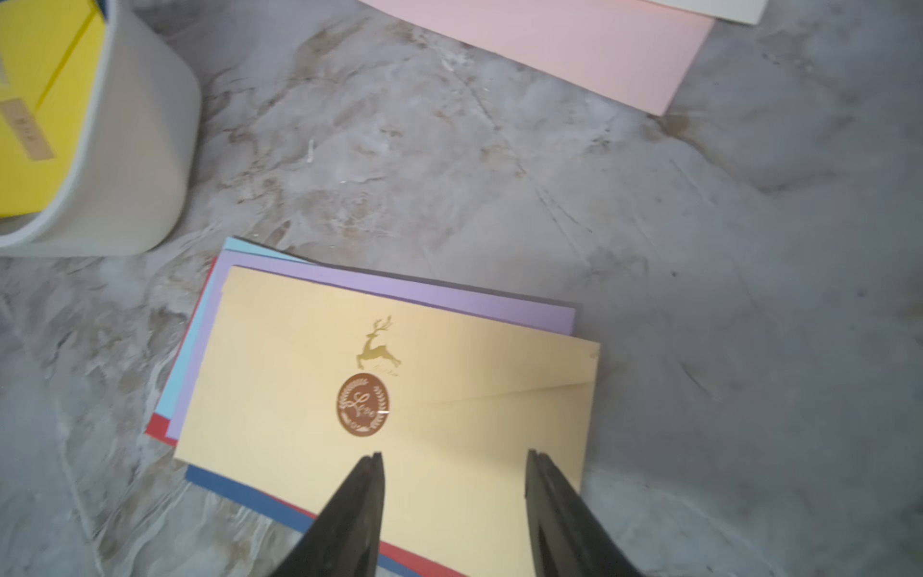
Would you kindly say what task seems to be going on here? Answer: The gripper seems to be reaching for the flat, envelope-like items stacked on the marbled surface.
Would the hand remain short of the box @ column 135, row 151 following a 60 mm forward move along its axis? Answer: Yes
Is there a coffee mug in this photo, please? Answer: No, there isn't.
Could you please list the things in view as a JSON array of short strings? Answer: ["stack of coloured envelopes or cards", "white container with a yellow interior", "pink sheet or envelope", "white sheet or envelope", "grey marbled surface", "two dark gripper fingers"]
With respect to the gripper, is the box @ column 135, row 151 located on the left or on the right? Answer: Left
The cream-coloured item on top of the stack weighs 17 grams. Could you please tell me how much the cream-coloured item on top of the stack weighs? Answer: 17 grams.
